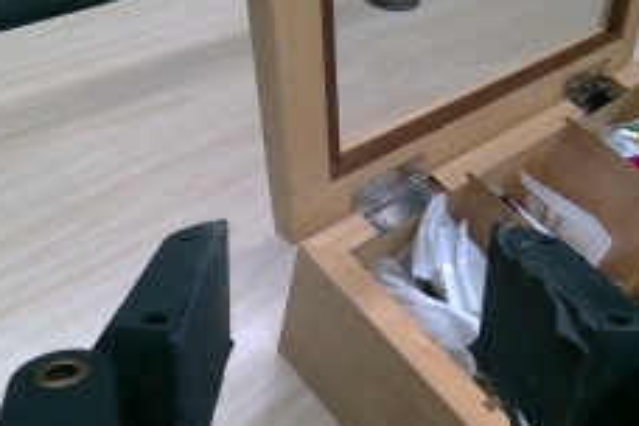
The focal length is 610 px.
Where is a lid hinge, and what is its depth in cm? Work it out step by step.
Location: (393, 197)
Endpoints: (384, 175), (408, 219)
Span in the image = √((408 - 384)² + (219 - 175)²) = 50 px
Real span ≈ 1.9 cm
Distance from the camera = focal length · real span / span in the image = 610 · 1.9 / 50 = 23.2 cm
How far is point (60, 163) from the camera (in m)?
0.318
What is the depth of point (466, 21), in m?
0.235
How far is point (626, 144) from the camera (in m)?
0.296
